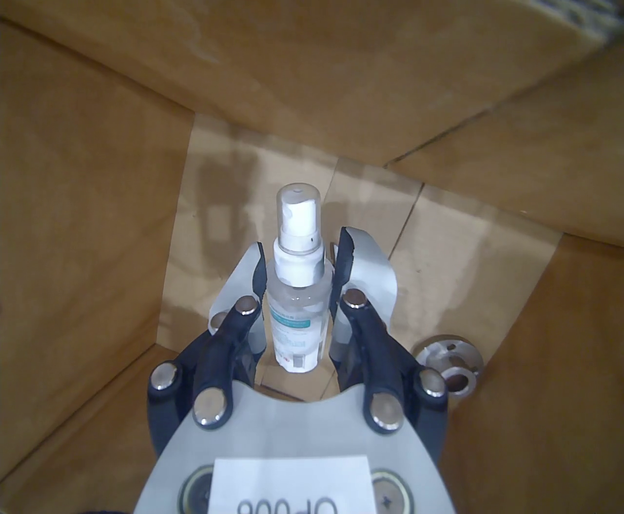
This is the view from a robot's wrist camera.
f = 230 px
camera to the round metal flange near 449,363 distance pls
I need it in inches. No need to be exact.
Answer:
7 inches.
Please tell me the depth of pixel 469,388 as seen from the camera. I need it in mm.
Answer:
178 millimeters.
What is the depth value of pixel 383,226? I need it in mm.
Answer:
173 millimeters.
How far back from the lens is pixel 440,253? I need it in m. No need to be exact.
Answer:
0.17 meters.
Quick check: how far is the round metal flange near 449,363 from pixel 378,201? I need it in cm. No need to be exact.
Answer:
14 centimeters.
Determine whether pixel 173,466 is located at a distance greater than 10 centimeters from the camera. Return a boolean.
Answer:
False
